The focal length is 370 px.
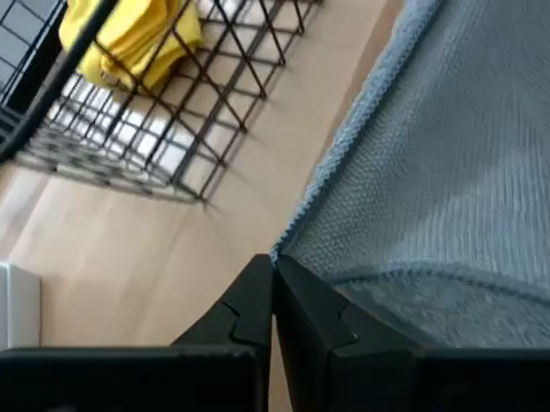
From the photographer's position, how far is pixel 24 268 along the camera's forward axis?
0.896ft

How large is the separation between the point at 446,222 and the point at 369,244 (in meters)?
0.03

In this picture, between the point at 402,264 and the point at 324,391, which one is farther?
the point at 402,264

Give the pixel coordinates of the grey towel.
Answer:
(298, 243)

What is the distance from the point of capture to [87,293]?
23.8cm

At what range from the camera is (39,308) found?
25.0 cm

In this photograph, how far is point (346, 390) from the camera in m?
0.05

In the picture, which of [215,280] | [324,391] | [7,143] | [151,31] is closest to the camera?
[324,391]

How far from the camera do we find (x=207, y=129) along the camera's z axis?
0.24 metres

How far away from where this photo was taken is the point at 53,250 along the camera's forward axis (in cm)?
26.7

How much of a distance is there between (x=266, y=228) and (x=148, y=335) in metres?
0.09

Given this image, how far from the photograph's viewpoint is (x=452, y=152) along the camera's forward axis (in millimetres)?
143

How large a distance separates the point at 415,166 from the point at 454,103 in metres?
0.03

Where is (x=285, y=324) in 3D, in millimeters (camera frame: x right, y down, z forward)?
(2, 27, 85)

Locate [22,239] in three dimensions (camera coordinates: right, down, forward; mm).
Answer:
(-208, 28, 287)

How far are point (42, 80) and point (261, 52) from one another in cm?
23.4

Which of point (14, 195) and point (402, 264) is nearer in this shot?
point (402, 264)

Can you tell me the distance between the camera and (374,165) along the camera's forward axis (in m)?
0.13
